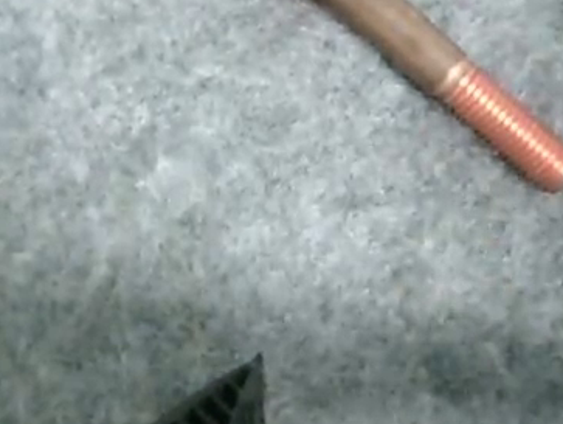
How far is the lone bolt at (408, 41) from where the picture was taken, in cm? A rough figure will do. 14 centimetres.
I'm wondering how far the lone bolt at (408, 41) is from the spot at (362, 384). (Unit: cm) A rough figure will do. 7 centimetres.
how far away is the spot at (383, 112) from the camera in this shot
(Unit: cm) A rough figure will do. 14 centimetres.
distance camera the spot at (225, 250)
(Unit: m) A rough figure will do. 0.14 metres.
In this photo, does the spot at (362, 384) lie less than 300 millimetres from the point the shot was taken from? Yes.
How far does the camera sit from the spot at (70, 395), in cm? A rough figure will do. 14 centimetres.
